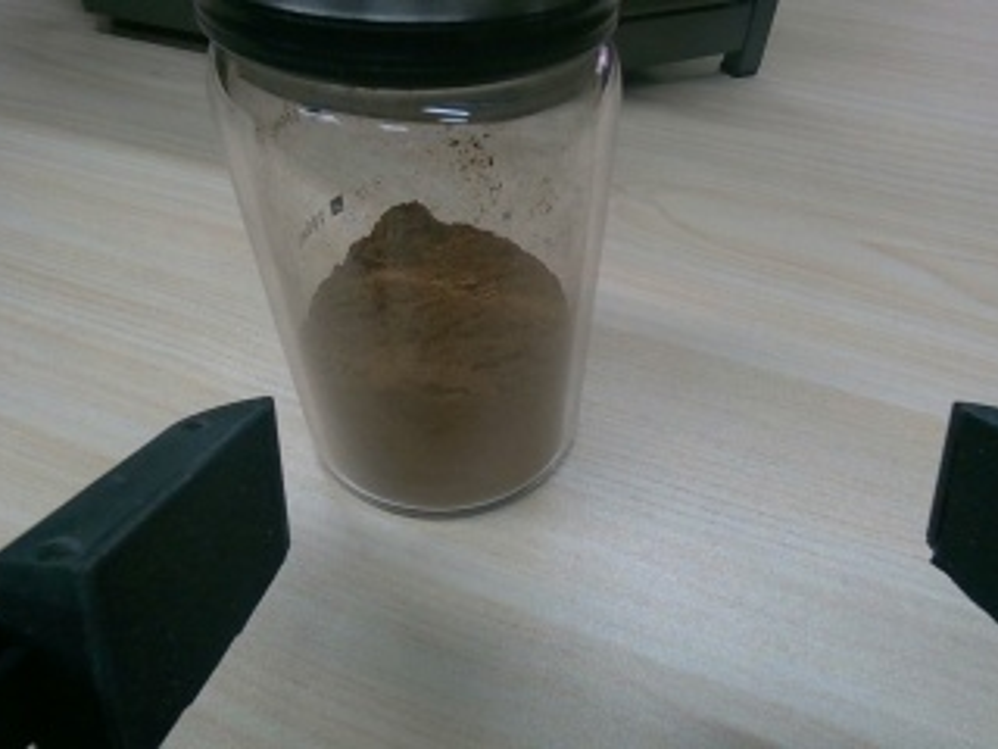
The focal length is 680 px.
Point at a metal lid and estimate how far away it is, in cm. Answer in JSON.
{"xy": [366, 42], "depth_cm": 10.3}
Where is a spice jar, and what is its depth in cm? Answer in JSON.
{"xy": [416, 117], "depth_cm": 11.0}
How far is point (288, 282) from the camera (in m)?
0.139
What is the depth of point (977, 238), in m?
0.293
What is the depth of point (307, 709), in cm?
14.7
